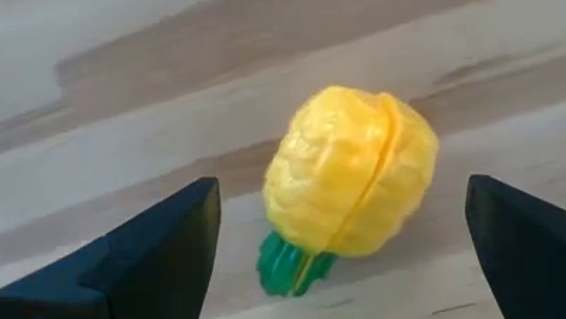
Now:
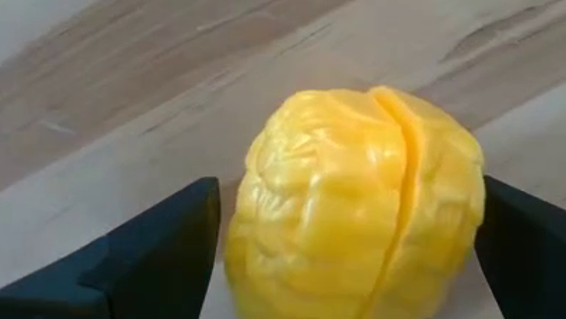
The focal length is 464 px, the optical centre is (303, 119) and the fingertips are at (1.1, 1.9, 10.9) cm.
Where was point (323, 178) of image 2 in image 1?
[336, 138]
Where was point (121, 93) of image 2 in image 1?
[215, 65]
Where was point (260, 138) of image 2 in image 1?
[303, 109]
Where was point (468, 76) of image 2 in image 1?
[450, 97]
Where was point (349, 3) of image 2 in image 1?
[377, 33]
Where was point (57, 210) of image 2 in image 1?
[151, 137]
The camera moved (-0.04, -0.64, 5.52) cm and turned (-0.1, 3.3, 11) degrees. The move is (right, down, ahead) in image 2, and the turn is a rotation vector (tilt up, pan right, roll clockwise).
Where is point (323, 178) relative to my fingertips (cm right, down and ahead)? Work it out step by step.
In image 1: (336, 138)
Lens distortion: small
Without the rotation = (336, 138) rotated by (0.1, -3.3, -11) degrees = (312, 133)
Shift in y = 133 - 178 = -45 px
Pixels from centre = 133 - 119 = 14 px
Depth = (focal length * move down - pixels from centre * move ahead) / shift = (464 * (-0.64) - 14 * 5.52) / (-45) = (-296.96 - 77.28) / (-45) = -374.24 / (-45) = 8.3 cm
Right of the camera = (x - centre x) * depth / focal length = (323 - 303) * 8.3 / 464 = 0.4 cm
Down from the camera = (y - centre y) * depth / focal length = (178 - 119) * 8.3 / 464 = 1.1 cm
From the fingertips = (right, down, depth) - fingertips = (0.4, 1.1, 8.3) - (1.1, 1.9, 10.9) = (-0.7, -0.8, -2.6) cm
If I closed now, would that point be between the fingertips? maybe
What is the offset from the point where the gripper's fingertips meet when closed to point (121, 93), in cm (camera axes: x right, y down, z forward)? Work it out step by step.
In image 1: (215, 65)
Lens distortion: small
Without the rotation = (215, 65) rotated by (0.1, -3.3, -11) degrees = (178, 84)
Shift in x = 178 - 121 = 57 px
Pixels from centre = 178 - 303 = -125 px
Depth = (focal length * move right - pixels from centre * move ahead) / shift = (464 * (-0.04) - (-125) * 5.52) / 57 = (-18.56 - (-690)) / 57 = 671.44 / 57 = 11.8 cm
Right of the camera = (x - centre x) * depth / focal length = (121 - 303) * 11.8 / 464 = -4.6 cm
Down from the camera = (y - centre y) * depth / focal length = (93 - 119) * 11.8 / 464 = -0.7 cm
From the fingertips = (right, down, depth) - fingertips = (-4.6, -0.7, 11.8) - (1.1, 1.9, 10.9) = (-5.7, -2.6, 0.9) cm
If I closed now, would that point be between the fingertips? no
